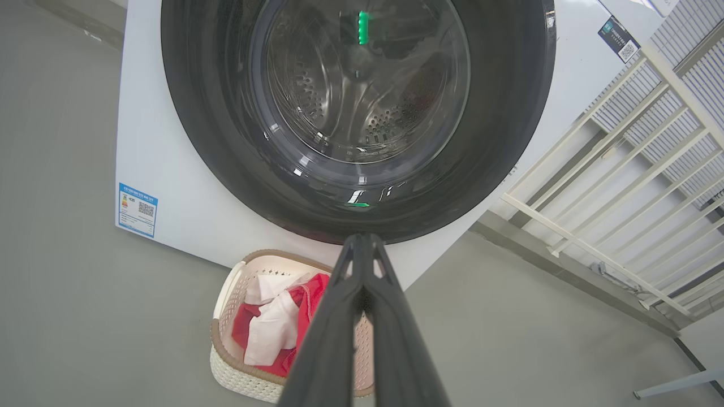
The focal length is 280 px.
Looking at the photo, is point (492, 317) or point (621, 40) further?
point (492, 317)

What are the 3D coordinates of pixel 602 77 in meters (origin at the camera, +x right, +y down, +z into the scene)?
(0.332, -0.165, 0.368)

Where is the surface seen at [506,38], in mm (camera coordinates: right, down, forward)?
(169, -185, 316)

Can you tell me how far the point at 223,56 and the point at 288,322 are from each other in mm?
381

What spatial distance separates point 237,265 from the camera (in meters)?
0.458

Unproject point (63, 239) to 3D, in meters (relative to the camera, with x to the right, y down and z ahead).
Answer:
(-0.538, 0.077, 0.473)

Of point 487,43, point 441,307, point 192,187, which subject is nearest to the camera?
point 487,43

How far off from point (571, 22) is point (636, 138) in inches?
58.26

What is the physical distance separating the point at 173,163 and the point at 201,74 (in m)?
0.175

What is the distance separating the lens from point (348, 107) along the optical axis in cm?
43.3

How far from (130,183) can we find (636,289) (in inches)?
104.17

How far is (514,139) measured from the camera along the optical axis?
371mm

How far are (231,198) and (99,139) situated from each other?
49.9 cm

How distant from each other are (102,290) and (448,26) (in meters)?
0.667

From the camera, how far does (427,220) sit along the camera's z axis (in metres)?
0.444

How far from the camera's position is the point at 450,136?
39.8cm

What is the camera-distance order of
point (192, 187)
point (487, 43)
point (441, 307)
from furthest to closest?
point (441, 307) > point (192, 187) > point (487, 43)

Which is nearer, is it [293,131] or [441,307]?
[293,131]

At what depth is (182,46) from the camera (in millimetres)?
323

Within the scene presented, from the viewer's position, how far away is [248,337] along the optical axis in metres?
0.464

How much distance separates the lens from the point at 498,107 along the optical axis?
0.360m

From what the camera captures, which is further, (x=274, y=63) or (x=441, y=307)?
(x=441, y=307)

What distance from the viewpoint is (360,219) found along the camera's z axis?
1.489 ft
